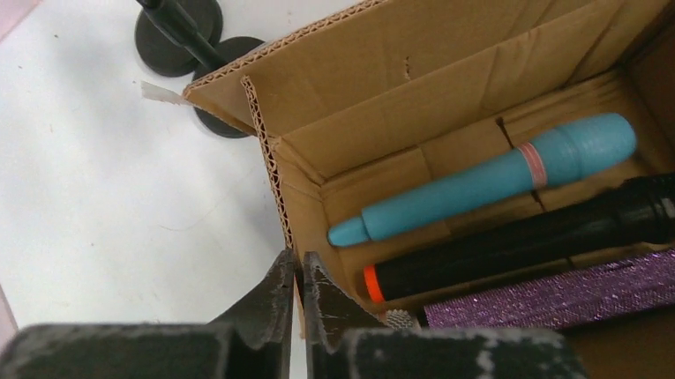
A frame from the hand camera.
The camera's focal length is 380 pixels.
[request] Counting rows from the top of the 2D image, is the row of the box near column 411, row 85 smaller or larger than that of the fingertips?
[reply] The row number is smaller for the box near column 411, row 85.
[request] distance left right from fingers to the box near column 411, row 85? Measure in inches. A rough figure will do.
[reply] Relative to the jaws, the side-to-side position of the box near column 411, row 85 is 3 inches to the right.
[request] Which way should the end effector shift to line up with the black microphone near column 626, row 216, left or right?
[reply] Relative to the end effector, the black microphone near column 626, row 216 falls on the right.
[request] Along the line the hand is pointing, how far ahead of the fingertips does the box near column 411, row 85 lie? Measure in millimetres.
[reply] Along the gripper's pointing direction, the box near column 411, row 85 lies ahead of the fingertips by 125 millimetres.
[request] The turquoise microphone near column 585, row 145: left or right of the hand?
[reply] The lateral correction needed for the turquoise microphone near column 585, row 145 is to the right.
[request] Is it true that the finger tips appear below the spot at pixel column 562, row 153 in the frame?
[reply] Yes.
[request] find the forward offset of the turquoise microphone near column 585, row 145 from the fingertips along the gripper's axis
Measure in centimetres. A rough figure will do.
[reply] Moving straight along its axis, the tool tip reaches the level of the turquoise microphone near column 585, row 145 after 12 centimetres.
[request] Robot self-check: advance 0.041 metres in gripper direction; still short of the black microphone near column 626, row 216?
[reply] Yes
